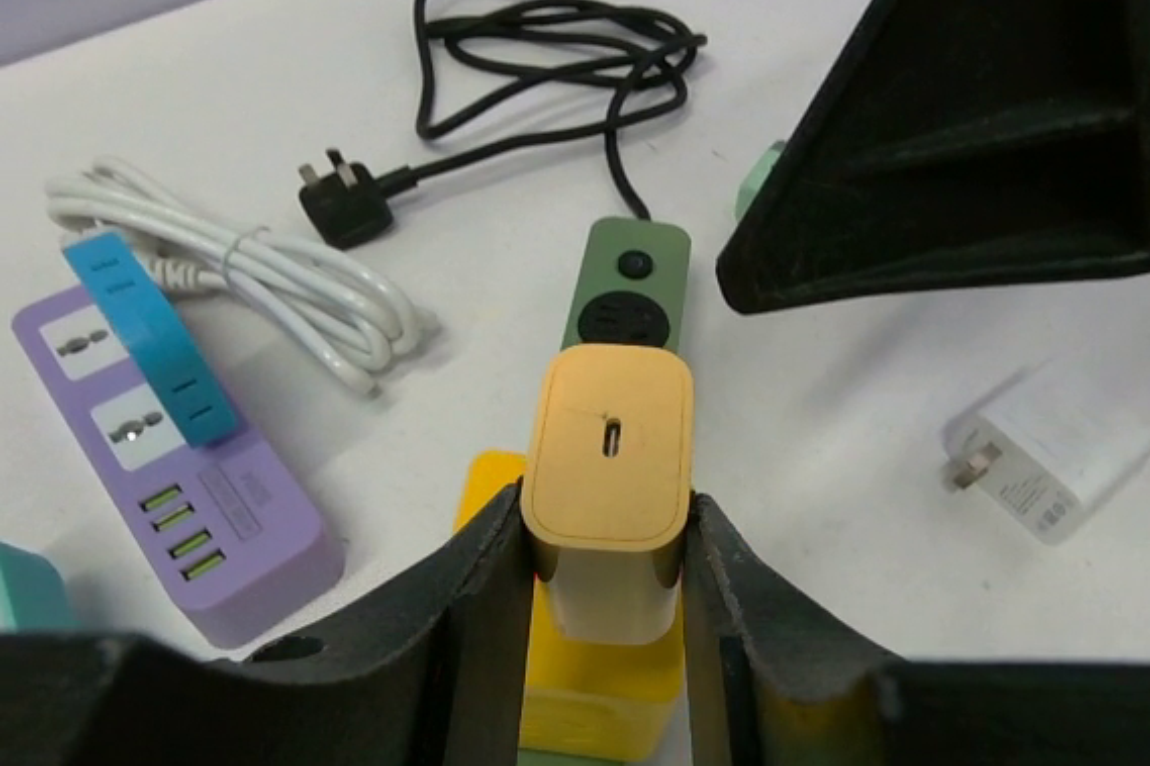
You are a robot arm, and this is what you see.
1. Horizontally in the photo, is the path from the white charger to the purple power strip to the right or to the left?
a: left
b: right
a
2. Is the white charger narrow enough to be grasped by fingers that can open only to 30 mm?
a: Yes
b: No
b
